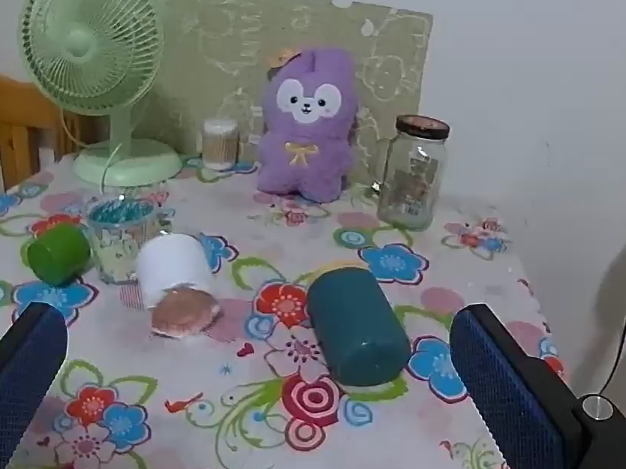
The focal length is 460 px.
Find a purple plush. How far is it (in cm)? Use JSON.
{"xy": [304, 153], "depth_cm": 64.3}
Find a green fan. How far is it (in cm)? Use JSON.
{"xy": [91, 34], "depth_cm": 54.2}
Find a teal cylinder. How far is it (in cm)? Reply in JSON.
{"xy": [362, 339], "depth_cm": 32.6}
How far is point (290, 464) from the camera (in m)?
0.266
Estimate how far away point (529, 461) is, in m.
0.063
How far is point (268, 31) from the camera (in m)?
0.707
